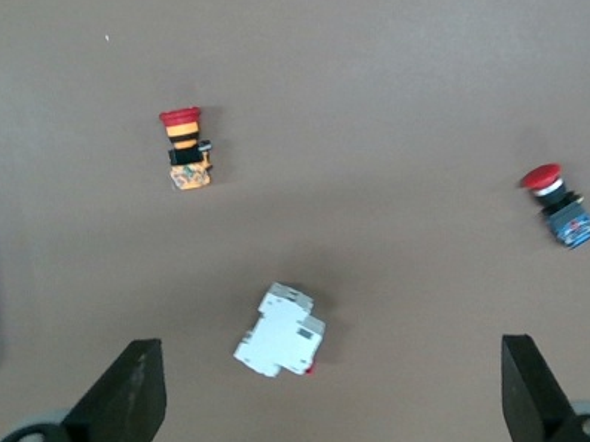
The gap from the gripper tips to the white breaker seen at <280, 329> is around 0.414 m.
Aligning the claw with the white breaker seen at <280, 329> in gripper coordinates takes 0.072 m left and 0.168 m down.
